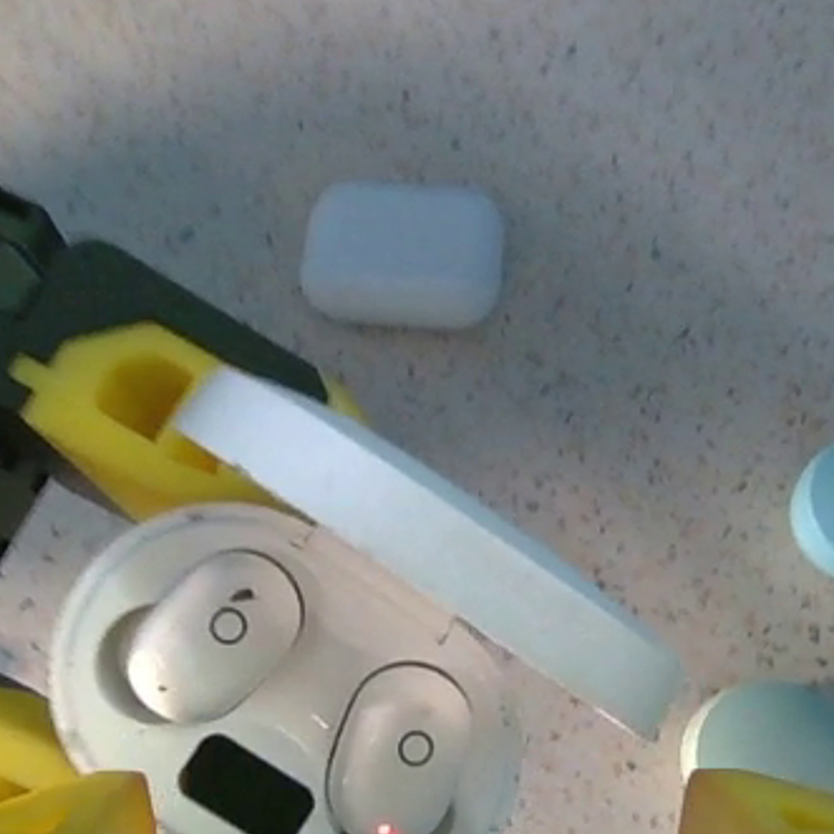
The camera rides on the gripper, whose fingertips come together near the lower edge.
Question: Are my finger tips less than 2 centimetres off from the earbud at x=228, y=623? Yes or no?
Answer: no

